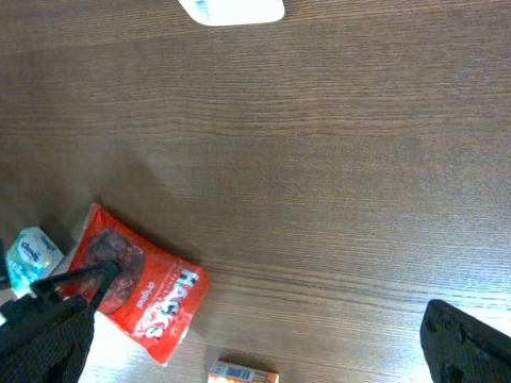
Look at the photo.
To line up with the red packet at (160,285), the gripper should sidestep left.
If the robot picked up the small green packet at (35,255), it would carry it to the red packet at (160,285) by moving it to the right in the frame.
